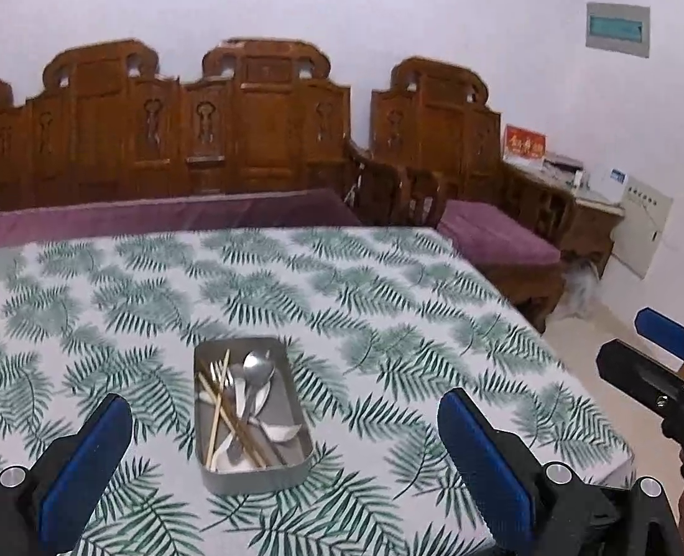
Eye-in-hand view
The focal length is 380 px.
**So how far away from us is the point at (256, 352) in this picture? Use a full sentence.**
Along the camera's viewing axis, the point at (256, 352) is 49.1 cm out.

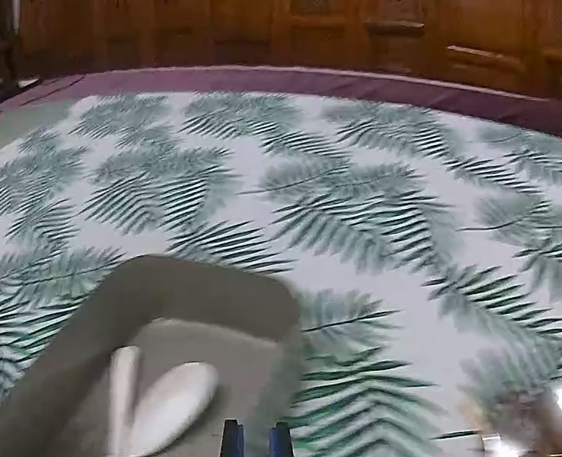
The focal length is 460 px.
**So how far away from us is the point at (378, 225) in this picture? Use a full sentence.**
Along the camera's viewing axis, the point at (378, 225) is 38.0 cm out.

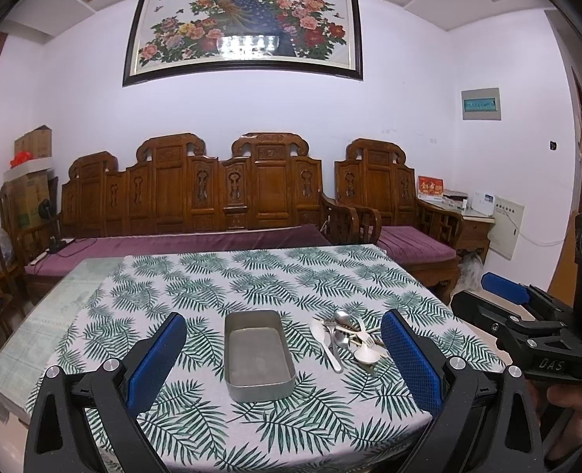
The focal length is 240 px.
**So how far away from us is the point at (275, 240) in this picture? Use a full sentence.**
Along the camera's viewing axis, the point at (275, 240) is 140.1 cm out.

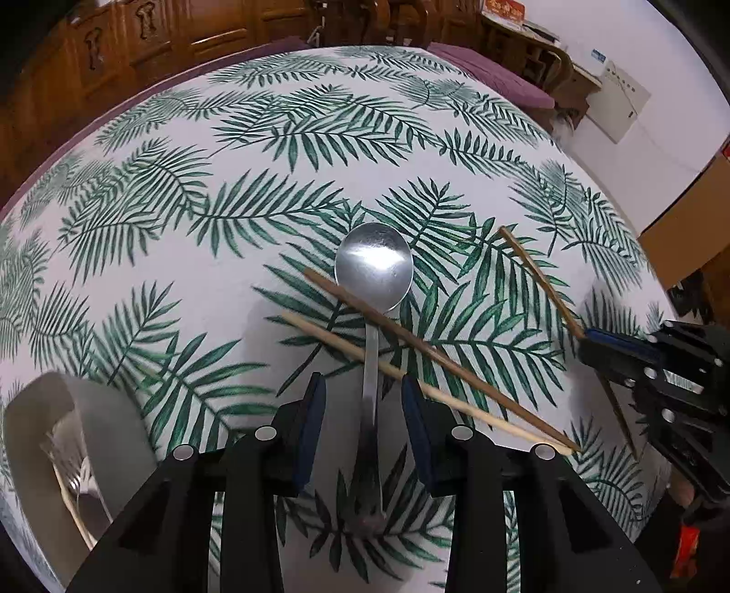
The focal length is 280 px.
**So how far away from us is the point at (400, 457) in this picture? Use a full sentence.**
Along the camera's viewing axis, the point at (400, 457) is 12.4 cm out.

